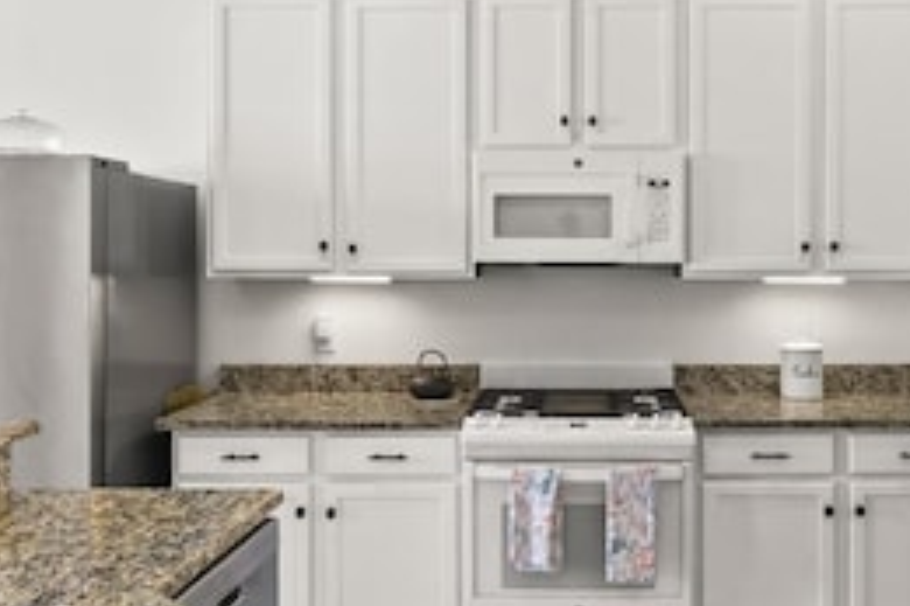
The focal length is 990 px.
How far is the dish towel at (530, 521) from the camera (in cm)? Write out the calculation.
Edge pixels: (534, 466), (532, 575)
Real span ≈ 34.1 cm
Apparent span = √((534 − 532)² + (575 − 466)²) = 109 px
Distance from the camera = focal length × real span / apparent span = 990 × 34.1 / 109 = 309.7 cm
